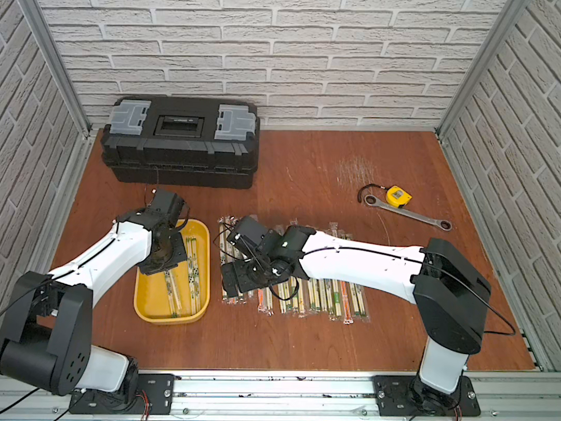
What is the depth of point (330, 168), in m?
1.133
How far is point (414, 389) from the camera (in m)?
0.684
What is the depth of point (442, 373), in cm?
60.6
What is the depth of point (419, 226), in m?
1.012
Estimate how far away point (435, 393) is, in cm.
64.9
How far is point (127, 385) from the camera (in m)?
0.664
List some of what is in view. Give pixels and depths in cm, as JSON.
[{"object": "silver metal wrench", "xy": [373, 201], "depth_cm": 105.3}]
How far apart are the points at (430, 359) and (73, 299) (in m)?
0.539
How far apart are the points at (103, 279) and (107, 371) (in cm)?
19.8
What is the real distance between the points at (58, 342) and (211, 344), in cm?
46.0
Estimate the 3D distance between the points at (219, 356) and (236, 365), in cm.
4.1
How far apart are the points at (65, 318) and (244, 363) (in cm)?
48.8
